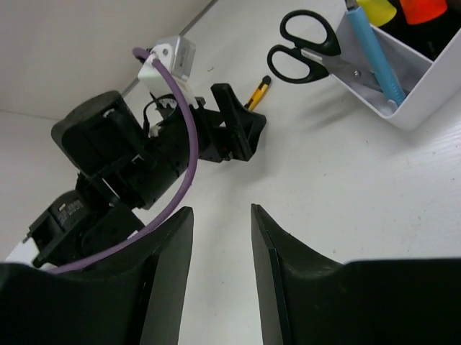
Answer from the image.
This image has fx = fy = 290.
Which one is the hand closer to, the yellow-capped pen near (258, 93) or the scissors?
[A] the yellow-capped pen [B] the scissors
B
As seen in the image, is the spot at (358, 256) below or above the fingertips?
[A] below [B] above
A
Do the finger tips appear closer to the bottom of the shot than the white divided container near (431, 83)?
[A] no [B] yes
B
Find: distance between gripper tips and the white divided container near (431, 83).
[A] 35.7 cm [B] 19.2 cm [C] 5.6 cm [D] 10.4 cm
B
